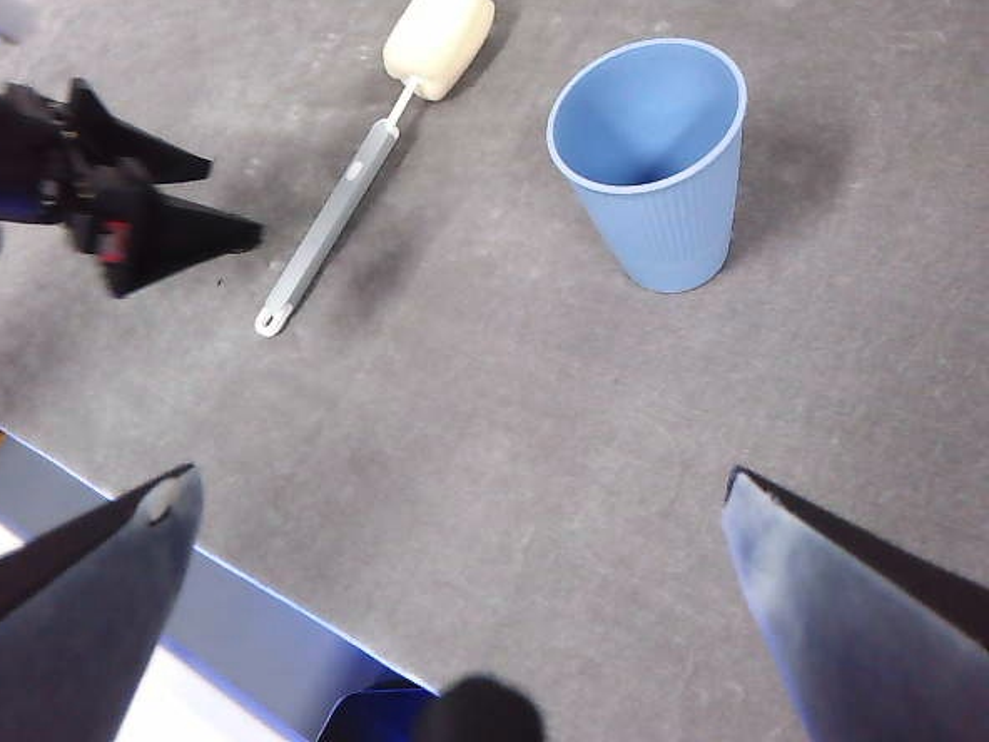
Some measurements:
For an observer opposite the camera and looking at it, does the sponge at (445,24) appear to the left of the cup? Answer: no
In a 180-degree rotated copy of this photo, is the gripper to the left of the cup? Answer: no
